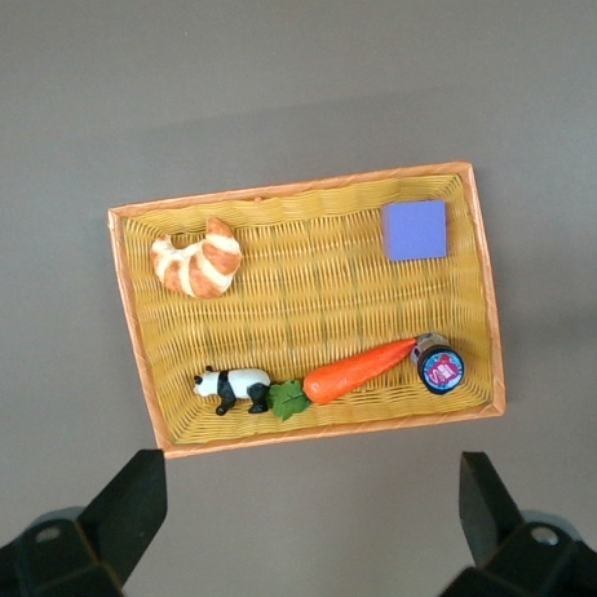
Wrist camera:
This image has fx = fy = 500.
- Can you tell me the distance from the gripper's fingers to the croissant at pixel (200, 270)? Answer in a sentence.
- The croissant at pixel (200, 270) is located 421 millimeters from the end effector's fingertips.
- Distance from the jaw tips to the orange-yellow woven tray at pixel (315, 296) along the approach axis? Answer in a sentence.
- Along the tool axis, the orange-yellow woven tray at pixel (315, 296) sits beyond the tool tip by 440 millimeters.
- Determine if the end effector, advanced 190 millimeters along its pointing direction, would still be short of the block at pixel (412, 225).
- yes
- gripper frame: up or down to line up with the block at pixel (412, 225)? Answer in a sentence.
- In the gripper's frame, the vertical direction toward the block at pixel (412, 225) is up.
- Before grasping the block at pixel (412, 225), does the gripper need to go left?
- no
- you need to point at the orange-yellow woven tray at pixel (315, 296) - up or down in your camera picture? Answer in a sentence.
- As shown by the wrist cam, the gripper reaches the orange-yellow woven tray at pixel (315, 296) in aim by moving up.
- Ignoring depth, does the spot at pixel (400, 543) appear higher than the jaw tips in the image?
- No.
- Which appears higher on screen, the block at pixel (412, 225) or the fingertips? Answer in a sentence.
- In the picture, the block at pixel (412, 225) appears higher than the fingertips.
